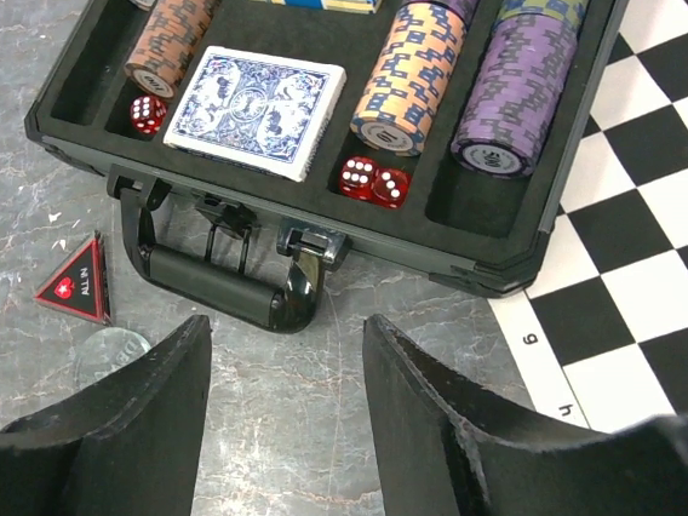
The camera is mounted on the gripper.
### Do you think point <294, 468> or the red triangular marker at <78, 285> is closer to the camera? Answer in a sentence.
Point <294, 468> sits closer.

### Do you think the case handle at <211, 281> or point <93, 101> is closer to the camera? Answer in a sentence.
The case handle at <211, 281> sits closer.

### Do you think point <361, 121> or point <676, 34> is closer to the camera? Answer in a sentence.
Point <361, 121> sits closer.

